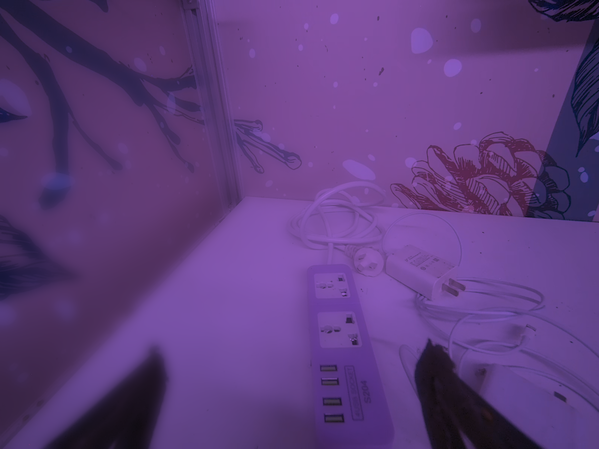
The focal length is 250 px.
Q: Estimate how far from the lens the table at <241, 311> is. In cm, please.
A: 28.0 centimeters
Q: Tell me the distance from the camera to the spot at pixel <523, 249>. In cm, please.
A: 34.7 centimeters
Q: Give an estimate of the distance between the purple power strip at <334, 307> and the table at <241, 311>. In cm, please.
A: 10.7 centimeters
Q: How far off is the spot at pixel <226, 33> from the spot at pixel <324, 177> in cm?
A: 30.0 centimeters
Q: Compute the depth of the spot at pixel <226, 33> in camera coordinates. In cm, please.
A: 43.2 centimeters
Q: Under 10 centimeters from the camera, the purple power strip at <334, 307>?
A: no
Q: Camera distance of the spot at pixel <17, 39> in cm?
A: 21.4 centimeters
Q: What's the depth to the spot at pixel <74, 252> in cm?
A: 27.7 centimeters
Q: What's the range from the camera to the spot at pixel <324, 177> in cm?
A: 51.3 centimeters
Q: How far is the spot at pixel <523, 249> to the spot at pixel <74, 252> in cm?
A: 55.7 centimeters
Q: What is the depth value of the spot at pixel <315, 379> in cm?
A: 18.6 centimeters
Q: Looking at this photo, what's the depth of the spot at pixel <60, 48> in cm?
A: 24.7 centimeters
